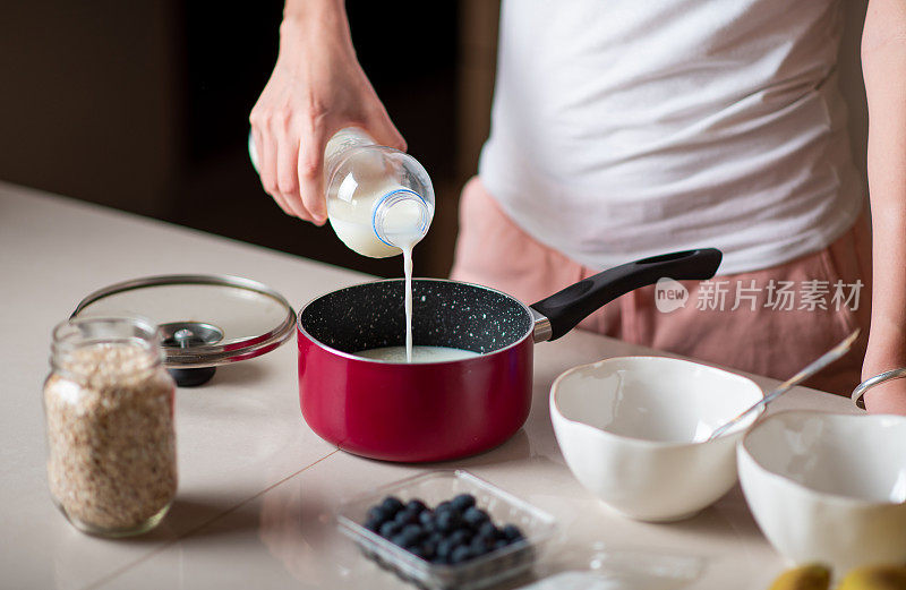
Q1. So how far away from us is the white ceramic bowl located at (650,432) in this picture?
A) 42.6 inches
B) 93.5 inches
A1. A) 42.6 inches

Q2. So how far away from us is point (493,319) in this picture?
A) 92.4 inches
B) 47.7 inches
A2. B) 47.7 inches

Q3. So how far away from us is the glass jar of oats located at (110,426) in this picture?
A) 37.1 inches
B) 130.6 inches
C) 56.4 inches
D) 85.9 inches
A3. A) 37.1 inches

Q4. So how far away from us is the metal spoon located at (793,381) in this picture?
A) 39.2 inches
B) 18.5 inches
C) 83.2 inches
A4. A) 39.2 inches

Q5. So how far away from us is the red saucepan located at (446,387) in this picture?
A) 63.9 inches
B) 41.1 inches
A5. B) 41.1 inches

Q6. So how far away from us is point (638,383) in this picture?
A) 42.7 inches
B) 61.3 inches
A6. A) 42.7 inches

